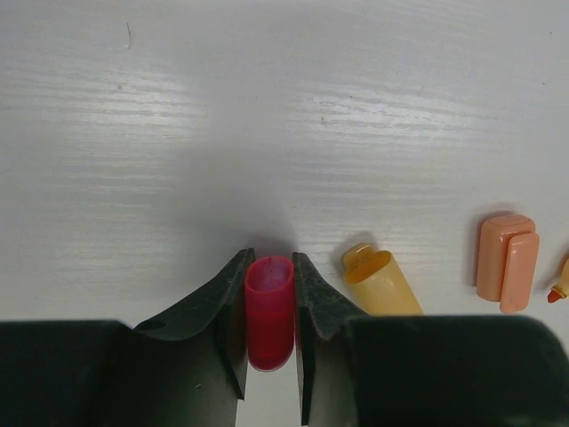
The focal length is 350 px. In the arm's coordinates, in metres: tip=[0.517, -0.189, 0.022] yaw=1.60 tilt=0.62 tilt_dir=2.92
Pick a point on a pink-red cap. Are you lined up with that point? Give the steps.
Pink-red cap: at (268, 311)
Going straight down, the gripper lands at: (273, 256)
Offset right in the picture: about -0.007 m
Offset up in the picture: about -0.004 m
Picture right, in the arm's axes = (cos(yaw), sin(yaw)) = (cos(1.60), sin(1.60)) = (-0.029, 1.000)
Picture up, in the arm's axes = (-sin(yaw), cos(yaw)) = (-1.000, -0.029)
Move = offset right * picture right + offset up * picture up = -0.007 * (-0.029, 1.000) + (-0.004) * (-1.000, -0.029) = (0.004, -0.007) m
Target = tip + move = (0.517, -0.189) + (0.004, -0.007) = (0.521, -0.196) m
Distance to move = sqrt(0.004^2 + (-0.007)^2) = 0.008 m
Lined up (within 0.02 m)? 0.008 < 0.02, so yes
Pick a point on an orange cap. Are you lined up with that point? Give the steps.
Orange cap: at (381, 281)
Going straight down, the gripper lands at: (273, 256)
Offset right in the picture: about 0.045 m
Offset up in the picture: about -0.010 m
Picture right, in the arm's axes = (cos(yaw), sin(yaw)) = (cos(1.60), sin(1.60)) = (-0.029, 1.000)
Picture up, in the arm's axes = (-sin(yaw), cos(yaw)) = (-1.000, -0.029)
Move = offset right * picture right + offset up * picture up = 0.045 * (-0.029, 1.000) + (-0.010) * (-1.000, -0.029) = (0.009, 0.045) m
Target = tip + move = (0.517, -0.189) + (0.009, 0.045) = (0.526, -0.144) m
Distance to move = sqrt(0.009^2 + 0.045^2) = 0.046 m
Lined up (within 0.02 m)? 0.046 >= 0.02, so no
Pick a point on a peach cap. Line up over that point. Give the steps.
Peach cap: at (507, 261)
Going straight down, the gripper lands at: (273, 256)
Offset right in the picture: about 0.103 m
Offset up in the picture: about -0.006 m
Picture right, in the arm's axes = (cos(yaw), sin(yaw)) = (cos(1.60), sin(1.60)) = (-0.029, 1.000)
Picture up, in the arm's axes = (-sin(yaw), cos(yaw)) = (-1.000, -0.029)
Move = offset right * picture right + offset up * picture up = 0.103 * (-0.029, 1.000) + (-0.006) * (-1.000, -0.029) = (0.003, 0.103) m
Target = tip + move = (0.517, -0.189) + (0.003, 0.103) = (0.520, -0.086) m
Distance to move = sqrt(0.003^2 + 0.103^2) = 0.103 m
Lined up to begin with (within 0.02 m)? 0.103 >= 0.02, so no
